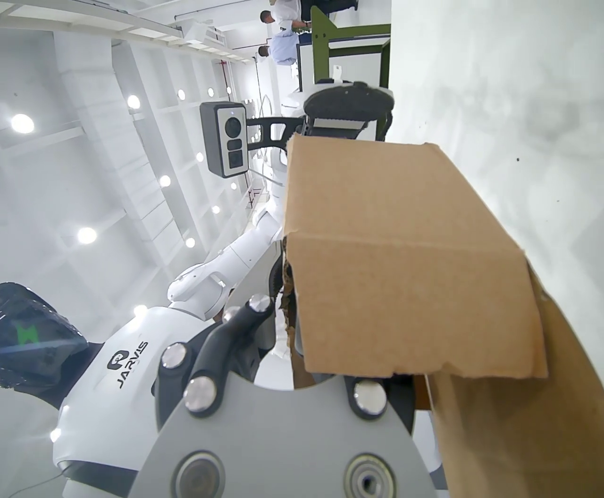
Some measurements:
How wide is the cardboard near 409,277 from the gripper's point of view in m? 0.069 meters
